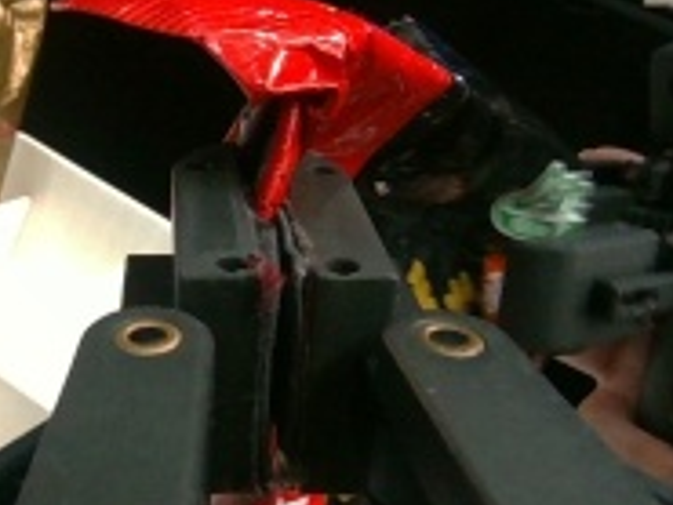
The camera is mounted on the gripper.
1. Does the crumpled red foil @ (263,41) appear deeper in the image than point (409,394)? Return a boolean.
True
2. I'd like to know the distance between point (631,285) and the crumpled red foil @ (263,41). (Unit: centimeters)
12.8cm.
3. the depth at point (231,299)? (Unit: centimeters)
7.7cm.
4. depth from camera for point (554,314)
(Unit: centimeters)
18.1cm.
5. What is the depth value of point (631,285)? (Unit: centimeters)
19.1cm.
